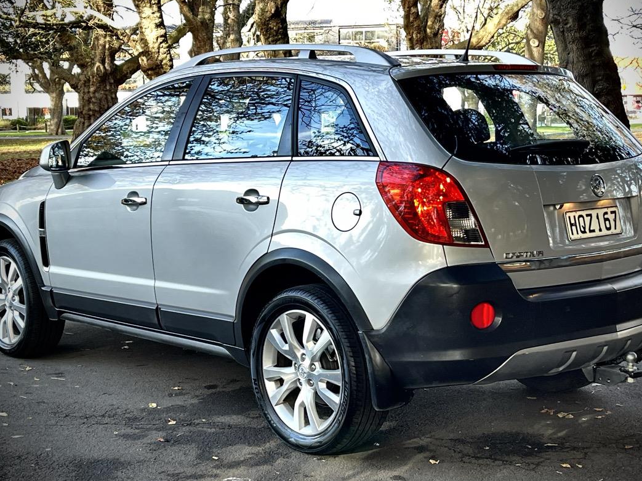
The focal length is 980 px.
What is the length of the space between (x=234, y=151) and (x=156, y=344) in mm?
2432

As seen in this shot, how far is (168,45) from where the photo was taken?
18.0 meters

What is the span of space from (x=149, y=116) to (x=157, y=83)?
8.0 inches

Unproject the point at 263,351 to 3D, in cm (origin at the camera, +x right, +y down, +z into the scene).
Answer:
(-28, 54, 476)

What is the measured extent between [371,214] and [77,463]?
1763 millimetres

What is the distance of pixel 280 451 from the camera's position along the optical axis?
465 centimetres

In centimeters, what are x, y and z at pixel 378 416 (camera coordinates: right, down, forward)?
(26, 78, 437)

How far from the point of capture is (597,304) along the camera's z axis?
4281mm

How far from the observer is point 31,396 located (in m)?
5.63

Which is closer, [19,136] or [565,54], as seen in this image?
[565,54]

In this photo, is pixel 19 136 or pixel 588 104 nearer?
pixel 588 104

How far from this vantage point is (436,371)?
4.09m

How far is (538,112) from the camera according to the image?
461 cm

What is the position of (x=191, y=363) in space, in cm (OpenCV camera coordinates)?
(-84, 80, 639)

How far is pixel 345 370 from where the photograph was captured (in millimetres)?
4290

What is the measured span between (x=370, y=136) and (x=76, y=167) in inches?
95.5

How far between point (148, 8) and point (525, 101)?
1385 centimetres

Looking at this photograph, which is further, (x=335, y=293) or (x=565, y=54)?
(x=565, y=54)

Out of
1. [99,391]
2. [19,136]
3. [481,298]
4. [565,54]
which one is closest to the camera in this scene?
[481,298]

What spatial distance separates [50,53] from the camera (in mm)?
32551

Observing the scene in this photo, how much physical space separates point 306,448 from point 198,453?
0.52 meters

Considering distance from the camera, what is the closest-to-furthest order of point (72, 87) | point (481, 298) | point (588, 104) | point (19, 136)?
point (481, 298) < point (588, 104) < point (72, 87) < point (19, 136)

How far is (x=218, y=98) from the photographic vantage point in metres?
5.21
